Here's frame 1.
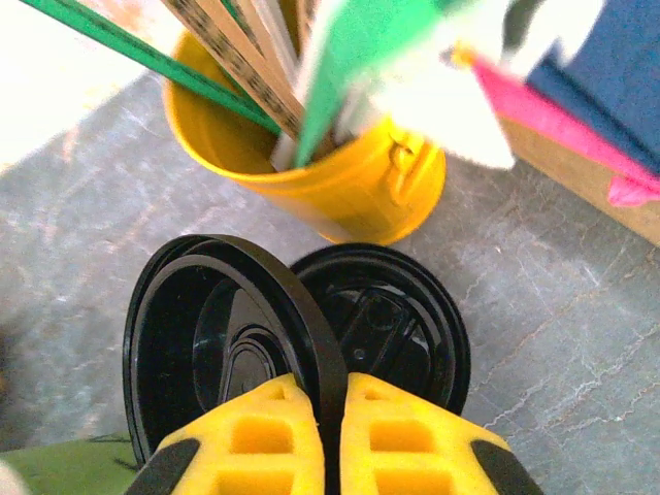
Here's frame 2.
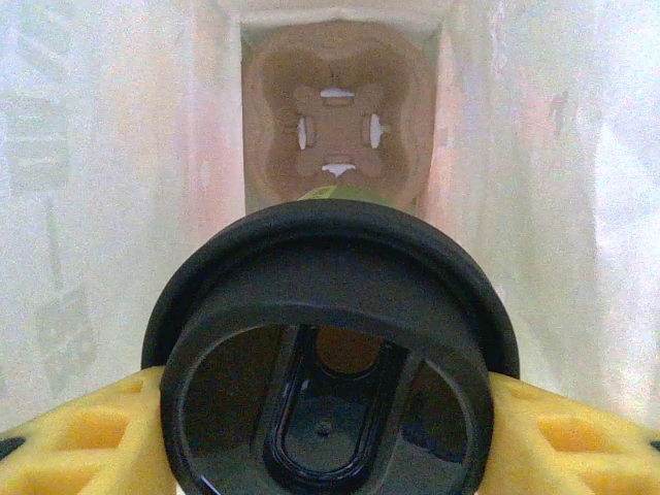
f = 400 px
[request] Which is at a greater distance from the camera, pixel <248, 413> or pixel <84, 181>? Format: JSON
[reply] {"result": "pixel <84, 181>"}
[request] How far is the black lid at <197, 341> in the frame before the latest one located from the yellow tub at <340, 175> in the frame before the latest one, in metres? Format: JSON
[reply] {"result_m": 0.079}
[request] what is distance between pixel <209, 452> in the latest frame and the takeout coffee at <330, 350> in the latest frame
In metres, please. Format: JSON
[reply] {"result_m": 0.032}
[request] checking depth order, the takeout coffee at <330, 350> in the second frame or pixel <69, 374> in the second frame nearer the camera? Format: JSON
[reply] {"result": "takeout coffee at <330, 350> in the second frame"}
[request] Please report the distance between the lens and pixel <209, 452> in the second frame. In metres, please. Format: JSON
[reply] {"result_m": 0.081}
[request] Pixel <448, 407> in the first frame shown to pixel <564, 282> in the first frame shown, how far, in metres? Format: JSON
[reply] {"result_m": 0.099}
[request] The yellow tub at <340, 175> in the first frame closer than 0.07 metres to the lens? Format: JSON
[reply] {"result": false}
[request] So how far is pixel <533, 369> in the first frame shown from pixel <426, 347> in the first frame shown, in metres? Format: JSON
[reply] {"result_m": 0.076}
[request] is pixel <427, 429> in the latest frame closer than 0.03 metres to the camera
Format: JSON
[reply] {"result": false}
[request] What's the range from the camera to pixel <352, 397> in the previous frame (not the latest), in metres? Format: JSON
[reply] {"result_m": 0.079}
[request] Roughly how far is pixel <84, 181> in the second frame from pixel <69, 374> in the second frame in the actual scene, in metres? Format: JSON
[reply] {"result_m": 0.149}
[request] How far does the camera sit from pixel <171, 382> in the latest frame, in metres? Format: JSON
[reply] {"result_m": 0.076}
